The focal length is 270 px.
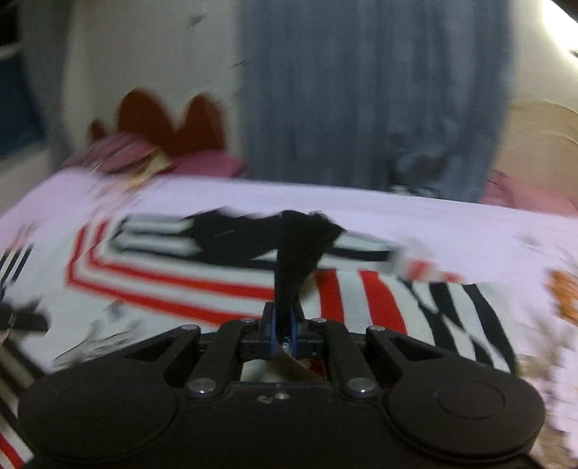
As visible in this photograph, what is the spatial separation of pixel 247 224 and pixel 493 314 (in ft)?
1.095

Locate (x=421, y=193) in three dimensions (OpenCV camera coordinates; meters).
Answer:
(0.724, -0.273, 1.274)

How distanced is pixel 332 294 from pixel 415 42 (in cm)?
139.8

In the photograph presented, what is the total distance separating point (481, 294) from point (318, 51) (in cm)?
137.2

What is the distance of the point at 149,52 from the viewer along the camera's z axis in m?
1.339

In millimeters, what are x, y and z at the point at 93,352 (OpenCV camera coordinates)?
(-192, 107, 204)

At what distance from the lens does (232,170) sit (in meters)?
1.527

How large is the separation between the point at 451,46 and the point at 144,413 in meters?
1.515

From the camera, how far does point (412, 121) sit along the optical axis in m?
1.181

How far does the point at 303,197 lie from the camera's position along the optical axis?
1.451 feet

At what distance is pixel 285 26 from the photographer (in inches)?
42.13

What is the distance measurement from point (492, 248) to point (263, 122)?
1.377 m

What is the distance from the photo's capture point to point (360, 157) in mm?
1390

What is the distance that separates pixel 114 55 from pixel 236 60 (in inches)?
42.86

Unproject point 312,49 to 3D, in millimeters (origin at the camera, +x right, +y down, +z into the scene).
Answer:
(143, -1015, 1119)

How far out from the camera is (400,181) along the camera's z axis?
52.57 inches

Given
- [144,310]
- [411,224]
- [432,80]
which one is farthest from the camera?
[432,80]

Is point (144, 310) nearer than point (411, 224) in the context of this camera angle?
Yes

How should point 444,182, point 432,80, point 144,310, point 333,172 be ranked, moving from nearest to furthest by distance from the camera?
1. point 144,310
2. point 432,80
3. point 444,182
4. point 333,172

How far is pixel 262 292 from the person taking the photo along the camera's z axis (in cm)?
27.0

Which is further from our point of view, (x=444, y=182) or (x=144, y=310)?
(x=444, y=182)

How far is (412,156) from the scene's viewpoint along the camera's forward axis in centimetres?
123.3

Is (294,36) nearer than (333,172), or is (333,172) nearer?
(294,36)
